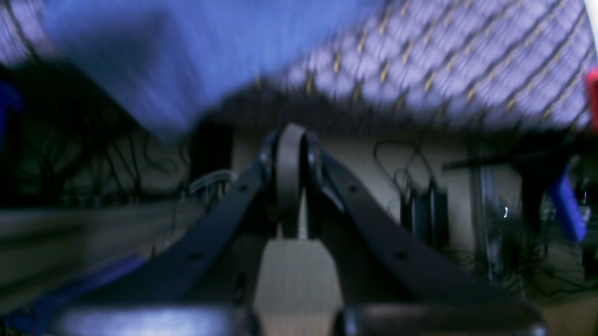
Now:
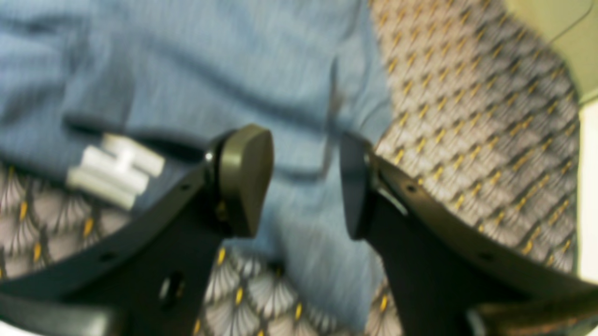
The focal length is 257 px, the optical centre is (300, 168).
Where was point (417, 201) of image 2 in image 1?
on the gripper
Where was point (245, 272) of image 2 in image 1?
out of view
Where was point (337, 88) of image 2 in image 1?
out of view
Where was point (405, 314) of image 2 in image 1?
on the gripper
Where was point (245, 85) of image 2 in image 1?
out of view
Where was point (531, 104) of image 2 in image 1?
out of view
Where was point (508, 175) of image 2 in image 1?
out of view
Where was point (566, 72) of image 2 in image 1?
out of view
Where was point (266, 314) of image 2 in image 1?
out of view
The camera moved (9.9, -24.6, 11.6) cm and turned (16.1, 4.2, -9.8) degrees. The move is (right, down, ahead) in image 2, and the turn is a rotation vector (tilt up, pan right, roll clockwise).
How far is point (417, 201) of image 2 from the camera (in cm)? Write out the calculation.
In image 1: it moves with the camera, so can't triangulate
Depth ≈ 7.2 cm
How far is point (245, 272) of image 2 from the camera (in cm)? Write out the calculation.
In image 1: out of view, so can't triangulate
Depth ≈ 16.0 cm
